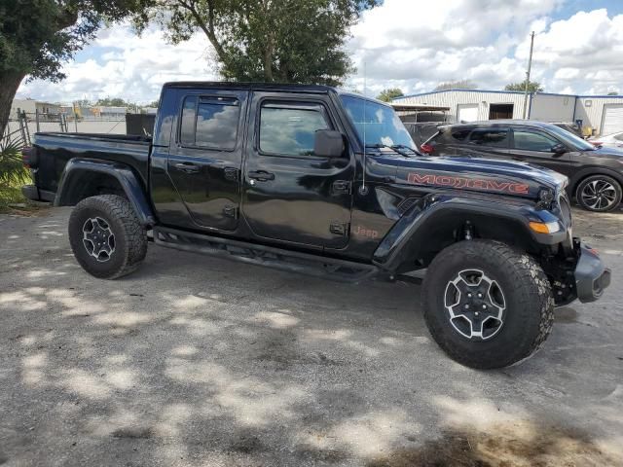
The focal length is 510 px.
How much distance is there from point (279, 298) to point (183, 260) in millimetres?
1672

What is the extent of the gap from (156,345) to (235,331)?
608 mm

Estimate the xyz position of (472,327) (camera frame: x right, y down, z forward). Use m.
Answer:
(1.09, 0.63, 3.46)

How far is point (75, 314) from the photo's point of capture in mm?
4273

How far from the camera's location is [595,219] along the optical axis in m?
8.73

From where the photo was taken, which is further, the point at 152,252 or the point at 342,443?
the point at 152,252

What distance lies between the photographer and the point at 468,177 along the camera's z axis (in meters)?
3.52

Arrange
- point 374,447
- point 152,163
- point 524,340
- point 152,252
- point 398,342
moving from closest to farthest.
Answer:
point 374,447 < point 524,340 < point 398,342 < point 152,163 < point 152,252

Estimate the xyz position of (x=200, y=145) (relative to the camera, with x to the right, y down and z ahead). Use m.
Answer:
(-1.01, -0.80, 4.62)

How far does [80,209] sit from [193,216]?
48.0 inches

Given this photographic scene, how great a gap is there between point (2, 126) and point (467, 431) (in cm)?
1040

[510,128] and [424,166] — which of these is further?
[510,128]

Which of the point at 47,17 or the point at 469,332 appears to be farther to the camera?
the point at 47,17

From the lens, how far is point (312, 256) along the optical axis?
4.18 metres

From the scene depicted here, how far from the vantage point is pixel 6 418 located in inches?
110

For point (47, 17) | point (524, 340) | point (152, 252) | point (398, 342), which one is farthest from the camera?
point (47, 17)

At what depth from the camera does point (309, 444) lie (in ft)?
8.62

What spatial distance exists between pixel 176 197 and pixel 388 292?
223 cm

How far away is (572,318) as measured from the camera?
4426 millimetres

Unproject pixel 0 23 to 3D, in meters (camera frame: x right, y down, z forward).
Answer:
(-4.88, -3.29, 8.03)

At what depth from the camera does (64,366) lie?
3393 millimetres

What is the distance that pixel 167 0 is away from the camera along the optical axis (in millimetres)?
17562

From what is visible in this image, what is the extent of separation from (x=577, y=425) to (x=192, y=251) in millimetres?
3339
